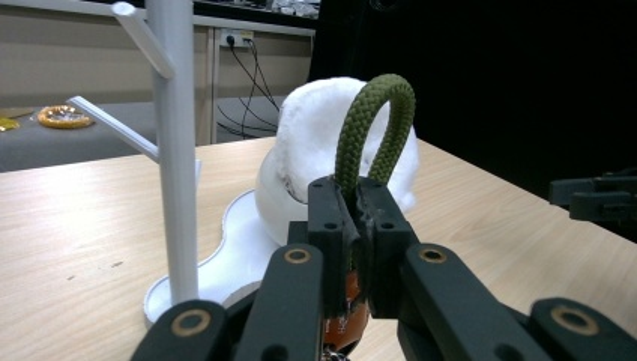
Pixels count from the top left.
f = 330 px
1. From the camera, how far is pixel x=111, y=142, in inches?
66.9
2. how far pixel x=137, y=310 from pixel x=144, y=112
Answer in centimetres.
212.4
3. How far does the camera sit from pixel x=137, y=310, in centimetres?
24.8
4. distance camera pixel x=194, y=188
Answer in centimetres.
20.0
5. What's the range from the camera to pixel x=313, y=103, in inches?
9.8
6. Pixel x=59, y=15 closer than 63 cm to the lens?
No
